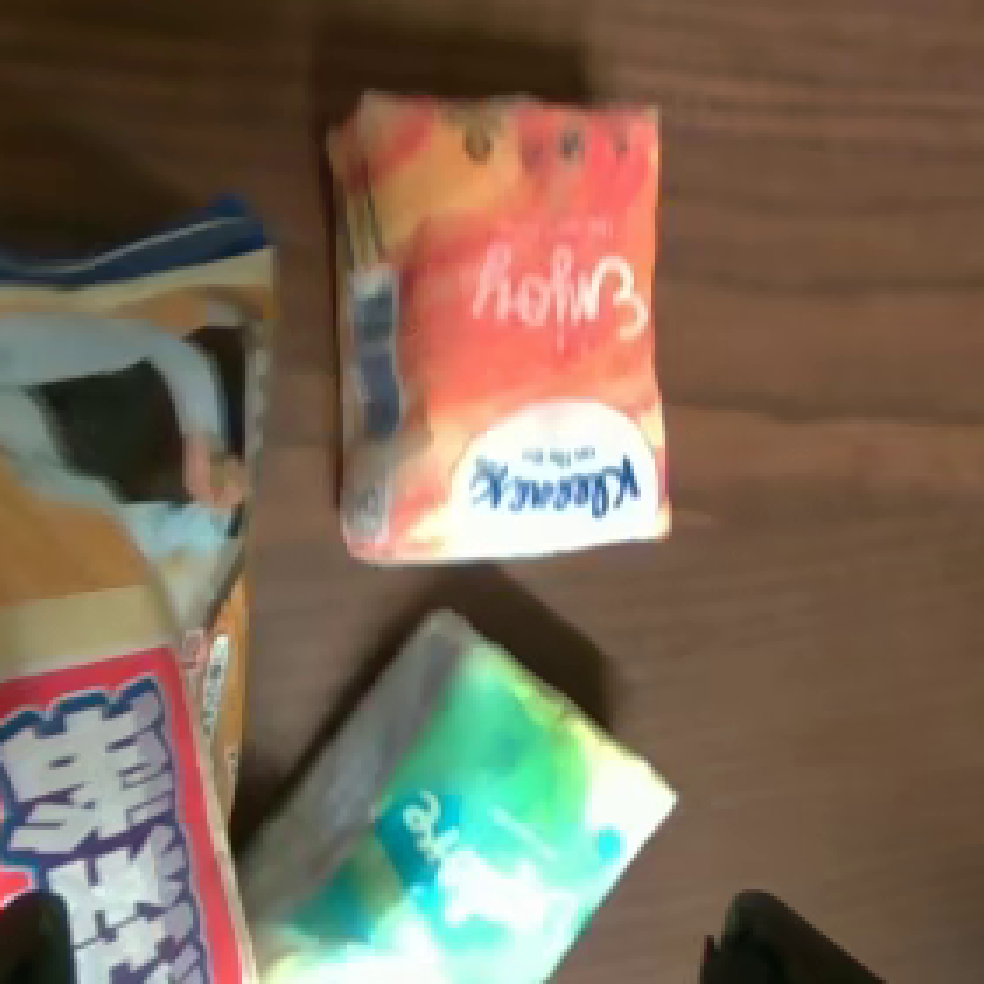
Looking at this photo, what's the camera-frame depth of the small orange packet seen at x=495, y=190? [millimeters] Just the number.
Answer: 171
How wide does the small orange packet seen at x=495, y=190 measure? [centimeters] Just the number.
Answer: 5.0
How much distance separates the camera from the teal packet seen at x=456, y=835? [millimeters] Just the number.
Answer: 181
